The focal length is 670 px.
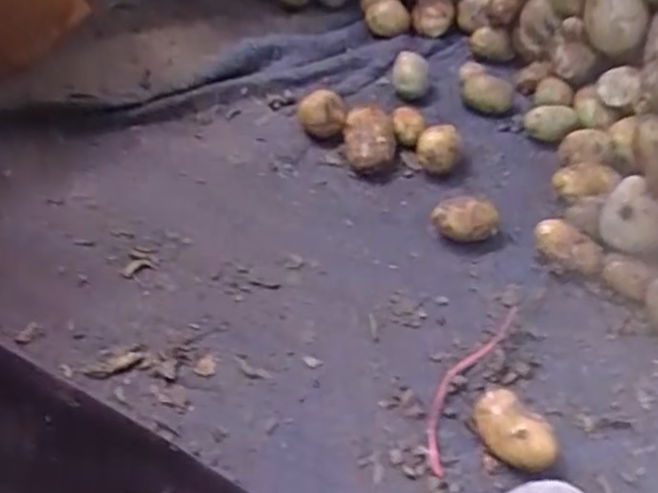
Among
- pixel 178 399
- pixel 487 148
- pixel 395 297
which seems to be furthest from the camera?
pixel 487 148

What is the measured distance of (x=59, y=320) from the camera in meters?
0.61

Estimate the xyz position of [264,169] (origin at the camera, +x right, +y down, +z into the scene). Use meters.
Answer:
(-0.069, -0.083, 0.733)

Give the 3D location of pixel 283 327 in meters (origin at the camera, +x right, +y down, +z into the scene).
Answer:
(-0.041, 0.074, 0.619)

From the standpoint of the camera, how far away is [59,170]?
0.75 meters

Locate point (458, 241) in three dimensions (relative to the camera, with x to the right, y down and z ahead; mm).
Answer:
(136, -5, 700)

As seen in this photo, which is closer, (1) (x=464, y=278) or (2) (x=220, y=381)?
(2) (x=220, y=381)

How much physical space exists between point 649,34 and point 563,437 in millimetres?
527

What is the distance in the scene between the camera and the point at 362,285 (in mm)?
651

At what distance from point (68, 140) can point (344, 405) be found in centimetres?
42.9

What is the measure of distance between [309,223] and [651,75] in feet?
1.37

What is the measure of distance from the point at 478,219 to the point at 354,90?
0.25 meters

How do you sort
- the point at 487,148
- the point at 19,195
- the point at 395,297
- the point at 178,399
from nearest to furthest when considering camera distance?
the point at 178,399
the point at 395,297
the point at 19,195
the point at 487,148

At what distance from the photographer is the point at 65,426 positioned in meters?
0.32

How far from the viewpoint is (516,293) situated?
2.159ft

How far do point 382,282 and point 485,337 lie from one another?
11.1 cm

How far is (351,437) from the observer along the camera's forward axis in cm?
54.9

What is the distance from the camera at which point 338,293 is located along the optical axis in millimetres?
647

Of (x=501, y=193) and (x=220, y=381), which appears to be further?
(x=501, y=193)

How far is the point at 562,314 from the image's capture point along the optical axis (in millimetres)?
647

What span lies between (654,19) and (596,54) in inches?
3.29

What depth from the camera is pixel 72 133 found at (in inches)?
29.42
